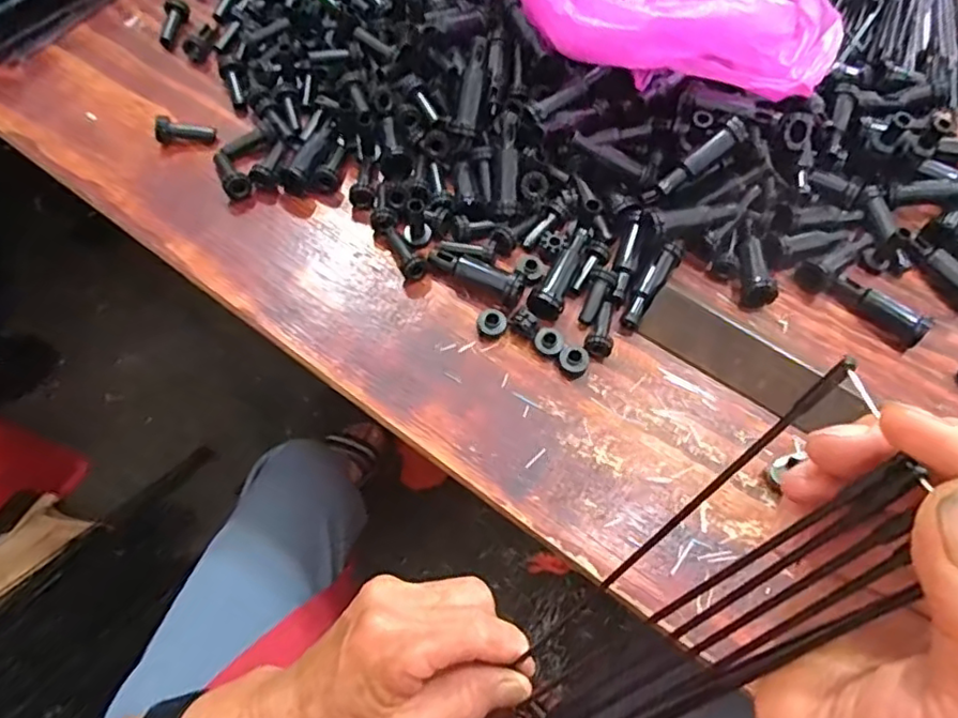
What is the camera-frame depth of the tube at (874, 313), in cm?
45.3
